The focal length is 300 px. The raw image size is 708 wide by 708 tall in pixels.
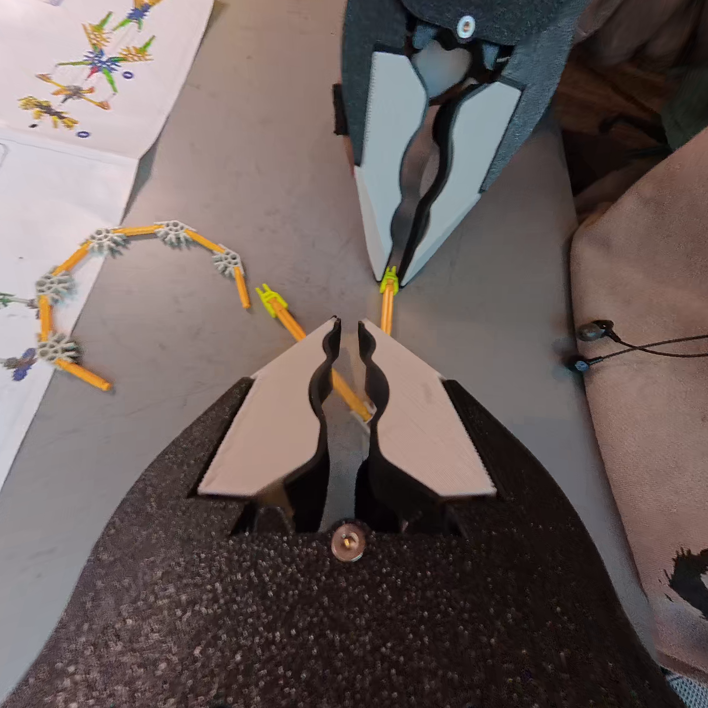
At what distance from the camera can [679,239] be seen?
18.2cm

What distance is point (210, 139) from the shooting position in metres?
0.200

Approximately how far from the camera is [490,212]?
0.235 metres

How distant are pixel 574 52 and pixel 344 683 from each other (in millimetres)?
2477

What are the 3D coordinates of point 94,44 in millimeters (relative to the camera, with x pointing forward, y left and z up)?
(202, 176, 210)

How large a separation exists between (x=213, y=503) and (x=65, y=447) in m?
0.124

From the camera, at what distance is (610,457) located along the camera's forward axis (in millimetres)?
182

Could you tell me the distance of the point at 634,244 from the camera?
0.200 metres

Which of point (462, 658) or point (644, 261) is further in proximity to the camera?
point (644, 261)

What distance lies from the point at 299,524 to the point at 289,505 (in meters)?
0.089

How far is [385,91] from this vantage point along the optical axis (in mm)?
127

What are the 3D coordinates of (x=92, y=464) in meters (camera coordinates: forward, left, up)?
(0.134, 0.118, -0.050)

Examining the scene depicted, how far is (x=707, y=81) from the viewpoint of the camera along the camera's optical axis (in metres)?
0.921

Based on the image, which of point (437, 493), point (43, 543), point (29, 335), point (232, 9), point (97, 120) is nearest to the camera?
point (437, 493)

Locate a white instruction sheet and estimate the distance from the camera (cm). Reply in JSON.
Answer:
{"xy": [76, 172], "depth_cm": 17.2}

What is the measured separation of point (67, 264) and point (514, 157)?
1.090 ft

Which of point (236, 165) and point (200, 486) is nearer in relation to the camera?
point (200, 486)

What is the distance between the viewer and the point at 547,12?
0.112 m
